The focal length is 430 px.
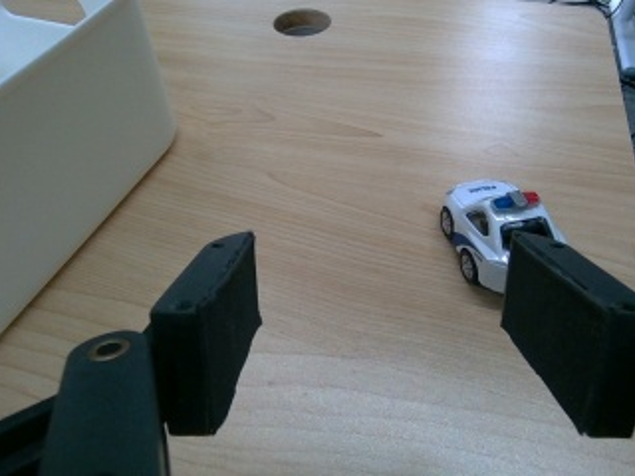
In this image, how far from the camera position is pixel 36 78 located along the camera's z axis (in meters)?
0.169

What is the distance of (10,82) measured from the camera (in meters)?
0.160

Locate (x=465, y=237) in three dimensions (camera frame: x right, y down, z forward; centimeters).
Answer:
(6.8, 0.0, 19.5)

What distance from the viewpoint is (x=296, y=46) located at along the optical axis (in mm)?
345

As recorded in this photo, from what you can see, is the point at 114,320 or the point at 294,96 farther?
the point at 294,96

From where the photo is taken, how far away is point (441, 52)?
1.073ft

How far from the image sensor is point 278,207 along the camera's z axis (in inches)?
9.39

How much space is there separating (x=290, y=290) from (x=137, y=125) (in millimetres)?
122

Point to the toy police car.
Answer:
(495, 233)

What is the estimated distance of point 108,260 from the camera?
224mm

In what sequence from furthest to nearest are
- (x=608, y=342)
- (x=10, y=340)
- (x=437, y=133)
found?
(x=437, y=133) > (x=10, y=340) > (x=608, y=342)

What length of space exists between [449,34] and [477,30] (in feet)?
0.081

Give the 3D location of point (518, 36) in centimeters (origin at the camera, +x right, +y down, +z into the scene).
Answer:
(16.3, -16.3, 33.6)

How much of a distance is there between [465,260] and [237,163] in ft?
0.476

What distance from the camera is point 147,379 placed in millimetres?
61

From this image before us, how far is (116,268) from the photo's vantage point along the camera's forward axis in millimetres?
221

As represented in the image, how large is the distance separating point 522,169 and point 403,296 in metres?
0.115
